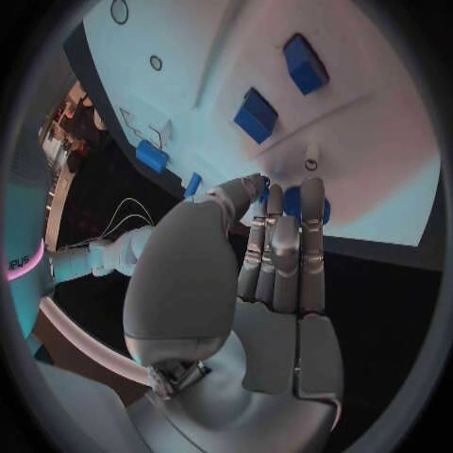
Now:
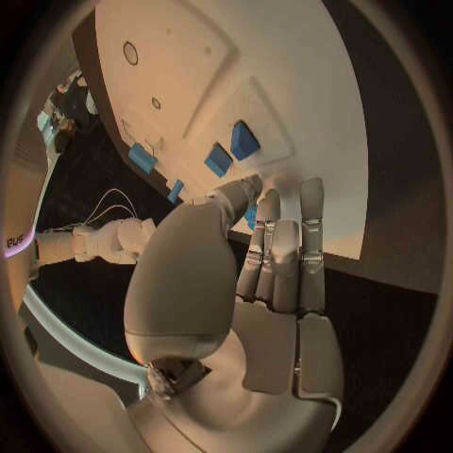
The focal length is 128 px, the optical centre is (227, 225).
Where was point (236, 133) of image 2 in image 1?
[290, 57]
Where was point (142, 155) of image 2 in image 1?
[149, 152]
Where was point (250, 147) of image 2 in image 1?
[314, 79]
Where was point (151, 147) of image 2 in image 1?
[157, 134]
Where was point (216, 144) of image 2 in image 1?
[251, 92]
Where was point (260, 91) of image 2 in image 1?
out of view
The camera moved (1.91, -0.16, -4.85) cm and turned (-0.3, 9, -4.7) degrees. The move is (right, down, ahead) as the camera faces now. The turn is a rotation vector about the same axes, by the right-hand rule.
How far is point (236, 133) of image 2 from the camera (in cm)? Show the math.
Match in image 1: (290, 57)
Lens distortion: too large to triangulate
Depth ≈ 8.2 cm
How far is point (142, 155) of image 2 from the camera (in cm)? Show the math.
Match in image 1: (149, 152)
Lens distortion: too large to triangulate
Depth ≈ 21.8 cm
